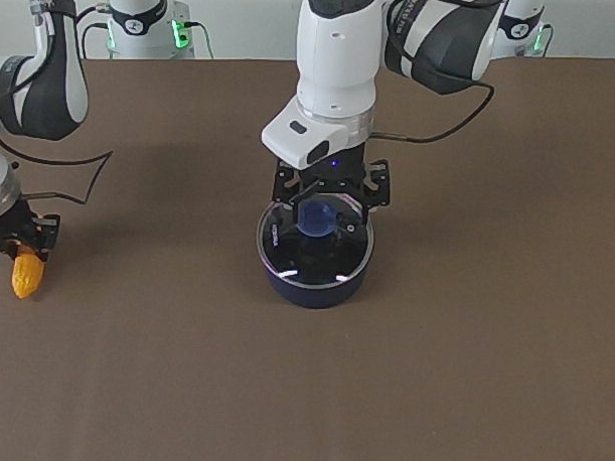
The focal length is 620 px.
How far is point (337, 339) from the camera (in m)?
0.902
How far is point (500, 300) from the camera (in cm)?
94.3
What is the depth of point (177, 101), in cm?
117.5
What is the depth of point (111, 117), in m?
1.151
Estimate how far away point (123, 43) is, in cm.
135.4
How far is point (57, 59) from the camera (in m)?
0.735
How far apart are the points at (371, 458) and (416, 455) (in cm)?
5.9
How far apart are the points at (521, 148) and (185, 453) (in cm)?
74.5
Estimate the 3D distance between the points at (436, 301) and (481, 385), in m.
0.135
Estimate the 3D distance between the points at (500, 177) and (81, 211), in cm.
71.7
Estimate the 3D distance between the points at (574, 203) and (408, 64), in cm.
54.4
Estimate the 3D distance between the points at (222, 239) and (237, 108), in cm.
28.5
